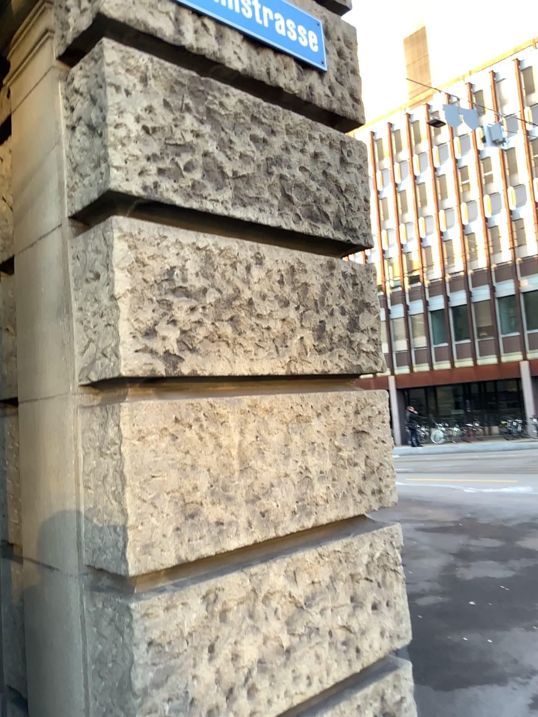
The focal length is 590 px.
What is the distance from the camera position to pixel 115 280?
1.62m

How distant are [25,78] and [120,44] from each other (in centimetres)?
47

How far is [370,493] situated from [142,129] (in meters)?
1.48

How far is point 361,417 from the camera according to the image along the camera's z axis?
2.20 m

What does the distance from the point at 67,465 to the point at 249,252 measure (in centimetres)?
86

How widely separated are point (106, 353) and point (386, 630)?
1431 millimetres

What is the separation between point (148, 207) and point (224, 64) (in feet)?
1.95

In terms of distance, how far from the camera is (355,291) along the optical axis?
2.27 metres

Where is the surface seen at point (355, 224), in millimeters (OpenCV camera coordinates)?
(343, -494, 2312)

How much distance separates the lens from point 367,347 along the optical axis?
226 centimetres

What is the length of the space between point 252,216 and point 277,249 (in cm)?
15

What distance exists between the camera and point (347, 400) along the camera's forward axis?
215 cm

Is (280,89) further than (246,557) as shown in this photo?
Yes

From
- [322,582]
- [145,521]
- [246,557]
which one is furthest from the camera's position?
[322,582]

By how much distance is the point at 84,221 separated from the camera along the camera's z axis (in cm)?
168

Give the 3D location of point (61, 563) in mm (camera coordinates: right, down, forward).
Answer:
(-613, 631, 1763)

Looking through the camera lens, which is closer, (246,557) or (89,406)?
(89,406)

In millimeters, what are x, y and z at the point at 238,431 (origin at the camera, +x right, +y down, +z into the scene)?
(-90, 245, 1804)

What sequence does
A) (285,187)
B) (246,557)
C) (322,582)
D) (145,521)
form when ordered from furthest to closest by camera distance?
(285,187)
(322,582)
(246,557)
(145,521)

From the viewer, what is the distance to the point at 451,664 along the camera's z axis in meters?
3.77

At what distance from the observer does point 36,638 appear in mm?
1879

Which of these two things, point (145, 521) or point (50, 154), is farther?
point (50, 154)

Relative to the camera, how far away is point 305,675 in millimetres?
1849
